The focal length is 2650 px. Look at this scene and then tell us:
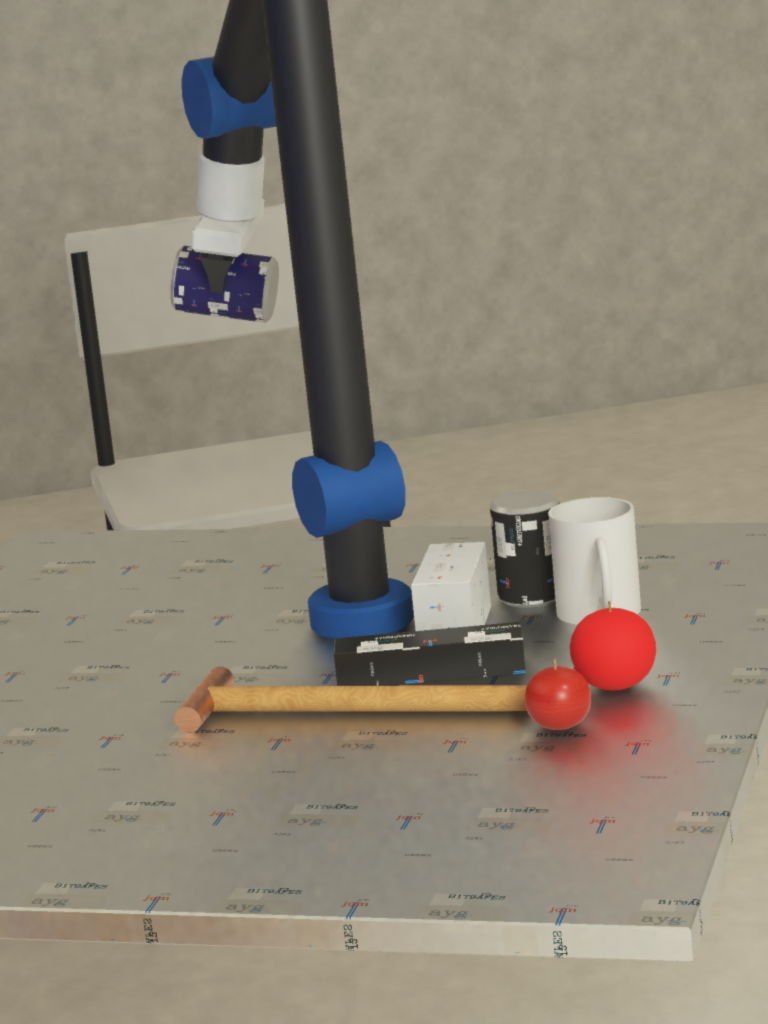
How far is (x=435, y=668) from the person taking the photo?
2.627 m

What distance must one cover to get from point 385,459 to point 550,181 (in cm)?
340.0

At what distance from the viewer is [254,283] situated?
2.932 meters

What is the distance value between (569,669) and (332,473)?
39.3cm

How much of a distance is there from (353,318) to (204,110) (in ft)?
1.032

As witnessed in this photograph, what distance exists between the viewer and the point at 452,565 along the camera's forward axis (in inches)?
107.98

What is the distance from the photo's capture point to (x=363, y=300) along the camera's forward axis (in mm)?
6038

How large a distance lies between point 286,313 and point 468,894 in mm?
2365

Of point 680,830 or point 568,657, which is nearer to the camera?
point 680,830

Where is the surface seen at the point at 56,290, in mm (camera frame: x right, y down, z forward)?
(-726, -491, 5876)

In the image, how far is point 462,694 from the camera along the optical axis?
2.531 meters

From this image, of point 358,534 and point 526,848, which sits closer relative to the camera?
point 526,848

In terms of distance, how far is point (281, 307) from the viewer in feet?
14.481

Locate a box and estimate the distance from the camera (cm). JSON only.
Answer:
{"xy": [430, 655], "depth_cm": 262.3}

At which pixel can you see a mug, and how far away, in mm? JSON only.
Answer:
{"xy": [594, 557], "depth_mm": 2723}

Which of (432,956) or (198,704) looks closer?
(198,704)

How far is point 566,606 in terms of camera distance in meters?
2.755

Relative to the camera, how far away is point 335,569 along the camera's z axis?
2778mm

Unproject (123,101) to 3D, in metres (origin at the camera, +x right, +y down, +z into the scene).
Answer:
(-0.570, -0.898, 5.799)
